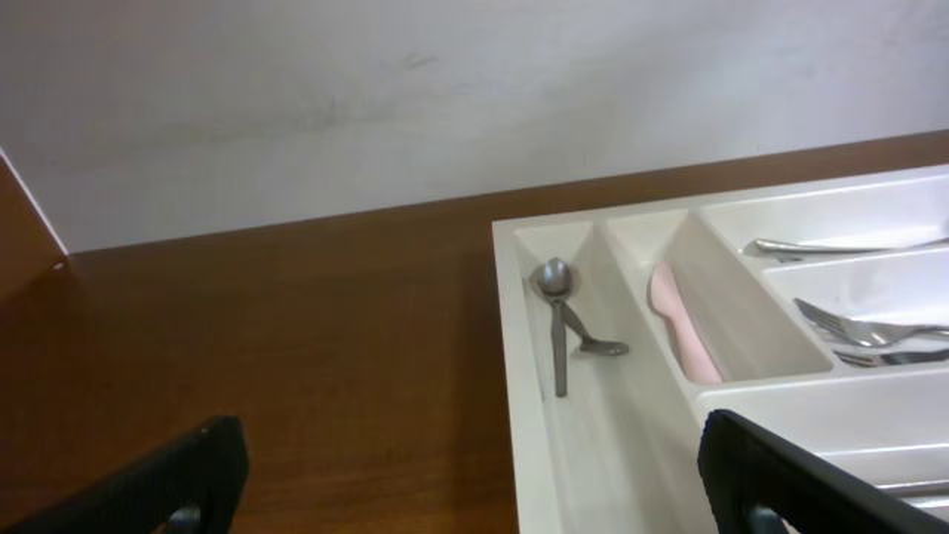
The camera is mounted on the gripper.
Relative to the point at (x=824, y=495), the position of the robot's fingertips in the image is higher.
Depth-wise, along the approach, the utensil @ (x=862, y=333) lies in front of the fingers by 208 mm.
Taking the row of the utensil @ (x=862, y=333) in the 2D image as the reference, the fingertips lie below it.
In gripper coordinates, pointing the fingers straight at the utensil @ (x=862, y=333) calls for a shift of 269 mm to the right and 114 mm down.
